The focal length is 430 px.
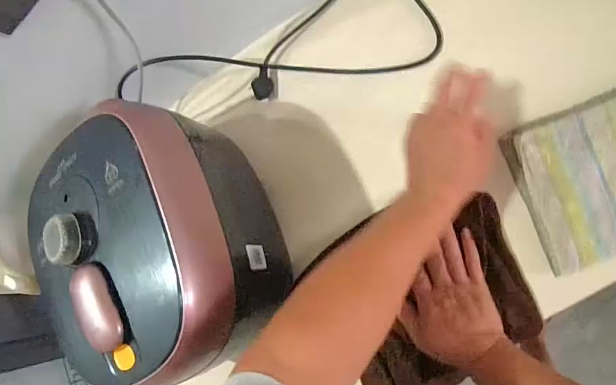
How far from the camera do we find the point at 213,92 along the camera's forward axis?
2.233 feet

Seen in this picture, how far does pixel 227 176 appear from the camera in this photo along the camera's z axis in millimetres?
557

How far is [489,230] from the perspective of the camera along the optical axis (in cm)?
47.4

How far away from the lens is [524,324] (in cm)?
45.1

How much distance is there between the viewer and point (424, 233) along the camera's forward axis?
413 mm

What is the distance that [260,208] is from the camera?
0.554 meters

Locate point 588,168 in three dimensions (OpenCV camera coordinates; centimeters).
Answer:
(33.1, -3.9, 43.1)

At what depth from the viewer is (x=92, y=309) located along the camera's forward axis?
38.5 cm

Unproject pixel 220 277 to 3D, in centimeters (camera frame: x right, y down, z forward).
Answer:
(-8.5, 7.9, 39.8)

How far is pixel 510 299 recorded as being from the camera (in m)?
0.458

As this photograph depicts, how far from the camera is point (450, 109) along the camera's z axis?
0.438m
